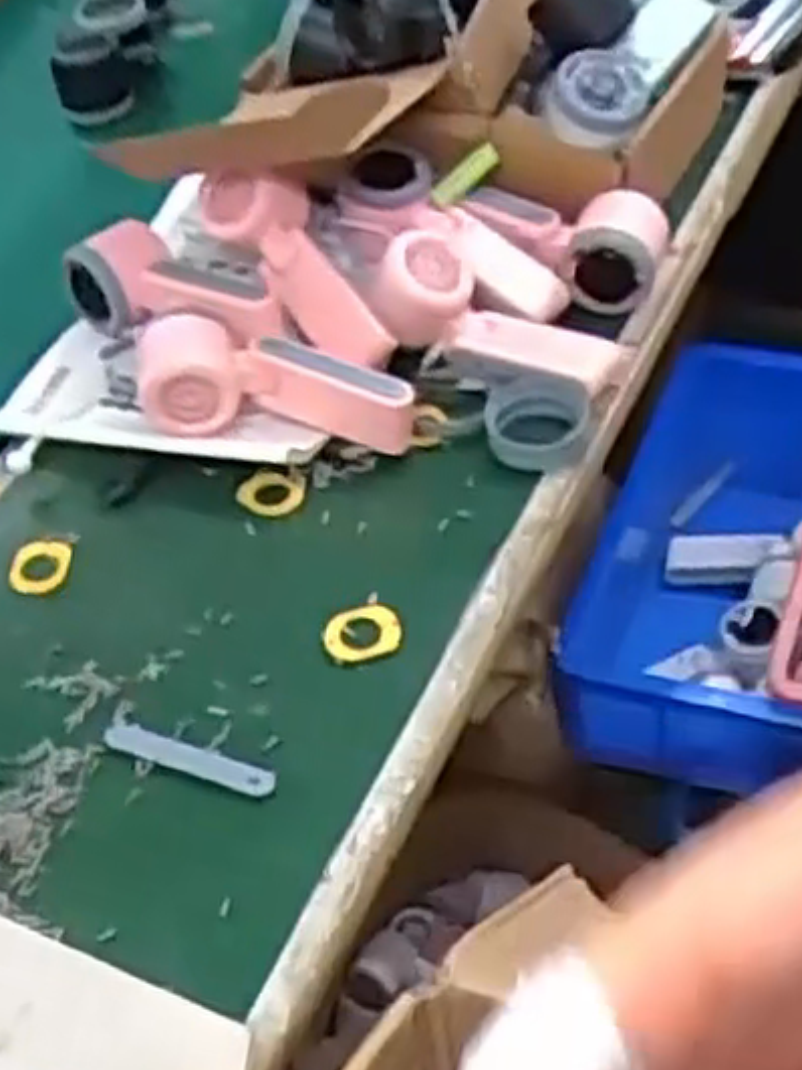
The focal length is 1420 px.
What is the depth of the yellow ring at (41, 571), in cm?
80.9
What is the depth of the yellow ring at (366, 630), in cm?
75.0
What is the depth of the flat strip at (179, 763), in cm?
70.8
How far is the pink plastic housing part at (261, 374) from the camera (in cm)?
83.0
